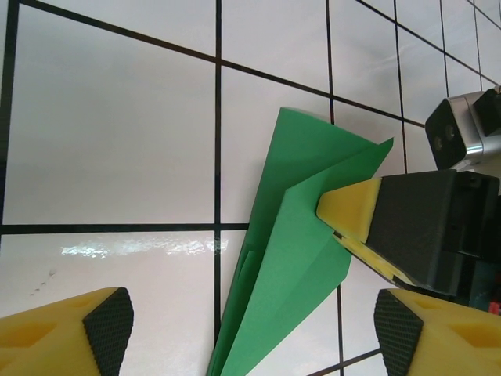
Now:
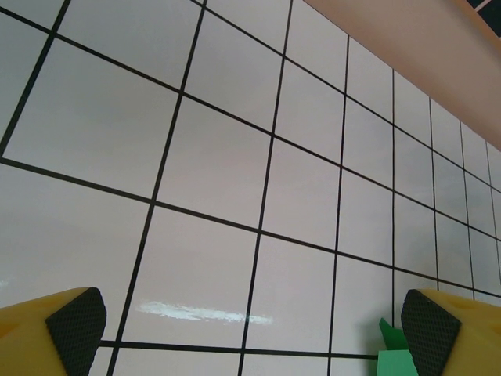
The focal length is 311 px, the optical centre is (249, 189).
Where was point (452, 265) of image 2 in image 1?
[422, 101]
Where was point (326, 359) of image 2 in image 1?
[212, 231]
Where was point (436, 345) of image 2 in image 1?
on the gripper
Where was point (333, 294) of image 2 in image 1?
[216, 130]
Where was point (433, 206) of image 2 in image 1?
[393, 17]
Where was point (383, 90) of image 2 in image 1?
out of view
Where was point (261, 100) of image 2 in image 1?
out of view
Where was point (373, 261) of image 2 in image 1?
[295, 83]
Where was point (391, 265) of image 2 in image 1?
[328, 92]
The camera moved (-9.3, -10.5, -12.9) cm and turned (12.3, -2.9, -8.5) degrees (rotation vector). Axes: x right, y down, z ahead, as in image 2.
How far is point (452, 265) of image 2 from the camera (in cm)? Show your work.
Match in image 1: (422, 101)
Lens distortion: small
Without the rotation = (422, 101) rotated by (-12.3, 2.9, 8.5) degrees = (444, 196)
Parallax in y = 196 - 265 = -69 px
Pixels from centre = 196 - 189 = 7 px
Depth = (focal length * move down - pixels from centre * move ahead) / parallax = (311 * (-10.5) - 7 * (-12.9)) / (-69) = (-3265.5 - (-90.3)) / (-69) = -3175.2 / (-69) = 46.0 cm
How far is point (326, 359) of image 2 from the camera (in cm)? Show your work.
Match in image 1: (212, 231)
Lens distortion: small
Without the rotation = (212, 231) rotated by (-12.3, 2.9, 8.5) degrees = (215, 296)
Parallax in x = 215 - 326 = -111 px
Pixels from centre = 215 - 249 = -34 px
Depth = (focal length * move right - pixels from centre * move ahead) / parallax = (311 * (-9.3) - (-34) * (-12.9)) / (-111) = (-2892.3 - 438.6) / (-111) = -3330.9 / (-111) = 30.0 cm
